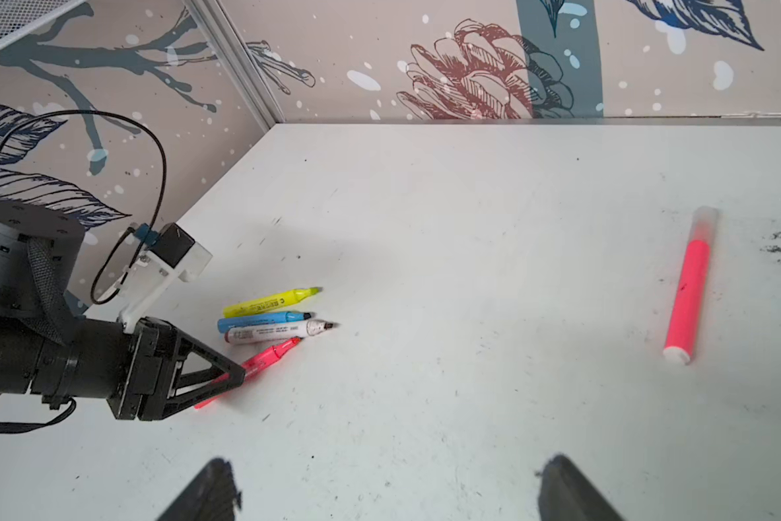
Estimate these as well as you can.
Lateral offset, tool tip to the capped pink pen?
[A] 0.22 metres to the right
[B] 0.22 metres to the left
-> A
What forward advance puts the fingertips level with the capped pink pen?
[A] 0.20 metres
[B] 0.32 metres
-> A
